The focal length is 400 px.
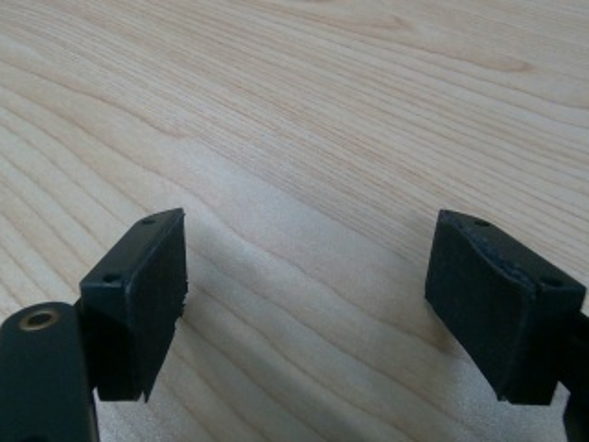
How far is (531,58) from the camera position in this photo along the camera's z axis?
15.5 centimetres

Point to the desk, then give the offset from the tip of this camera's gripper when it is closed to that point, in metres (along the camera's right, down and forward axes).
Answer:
[293,111], offset (-0.002, -0.045, 0.030)

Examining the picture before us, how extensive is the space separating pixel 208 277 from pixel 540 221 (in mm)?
97

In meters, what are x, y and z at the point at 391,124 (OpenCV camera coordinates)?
(0.033, -0.033, 0.139)

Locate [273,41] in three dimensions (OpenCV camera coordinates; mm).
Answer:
(-9, -73, 163)

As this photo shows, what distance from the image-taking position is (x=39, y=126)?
0.141m

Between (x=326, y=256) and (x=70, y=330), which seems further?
(x=326, y=256)

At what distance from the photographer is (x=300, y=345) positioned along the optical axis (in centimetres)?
10.2

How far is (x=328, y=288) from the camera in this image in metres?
0.110

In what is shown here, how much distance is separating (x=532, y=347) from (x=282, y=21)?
15.3 cm

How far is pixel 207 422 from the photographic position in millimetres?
94

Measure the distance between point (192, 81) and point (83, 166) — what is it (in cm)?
5.2

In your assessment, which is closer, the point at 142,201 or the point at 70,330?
the point at 70,330

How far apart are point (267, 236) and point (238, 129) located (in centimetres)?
4.4

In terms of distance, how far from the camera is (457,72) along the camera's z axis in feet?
0.498

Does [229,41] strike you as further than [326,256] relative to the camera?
Yes

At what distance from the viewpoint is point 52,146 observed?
0.136 m

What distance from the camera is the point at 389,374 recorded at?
0.099 m
